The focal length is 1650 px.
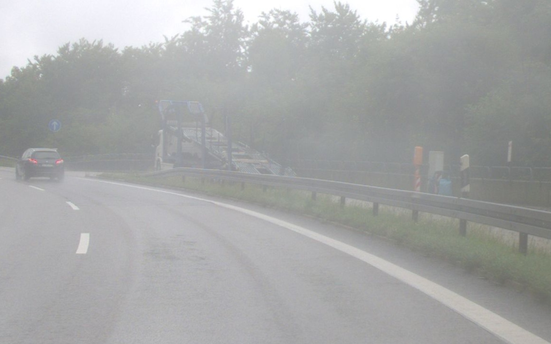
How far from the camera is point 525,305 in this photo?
52.8 ft

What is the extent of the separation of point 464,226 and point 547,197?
23.2m

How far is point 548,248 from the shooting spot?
2080cm

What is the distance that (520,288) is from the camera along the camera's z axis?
59.8ft

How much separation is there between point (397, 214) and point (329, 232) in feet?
7.70

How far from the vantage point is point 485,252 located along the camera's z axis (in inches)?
822

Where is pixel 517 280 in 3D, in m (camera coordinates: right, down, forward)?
(2.68, 1.19, 18.19)

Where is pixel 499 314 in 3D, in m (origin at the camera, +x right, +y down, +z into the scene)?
(2.11, 1.33, 15.47)

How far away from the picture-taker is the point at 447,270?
21013mm

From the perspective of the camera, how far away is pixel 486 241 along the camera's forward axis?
2333 centimetres

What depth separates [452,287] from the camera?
1847 centimetres

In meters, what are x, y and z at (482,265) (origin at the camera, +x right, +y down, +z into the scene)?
(2.56, 1.14, 20.29)

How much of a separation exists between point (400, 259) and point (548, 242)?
2482mm

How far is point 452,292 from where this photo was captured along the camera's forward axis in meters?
17.8

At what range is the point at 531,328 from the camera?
46.9ft
